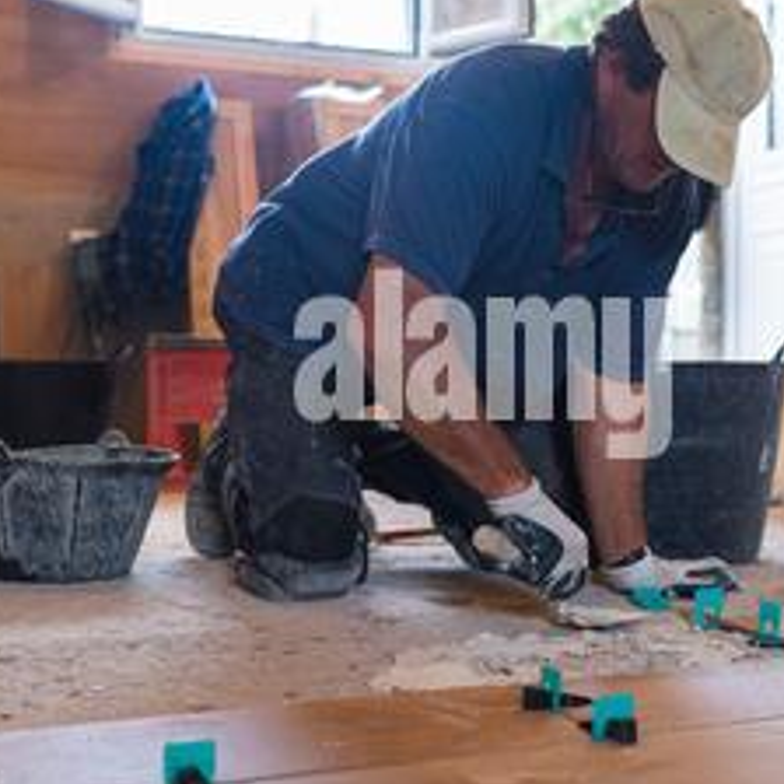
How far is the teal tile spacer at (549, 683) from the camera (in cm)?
134.6
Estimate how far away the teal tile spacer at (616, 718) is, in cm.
122.9
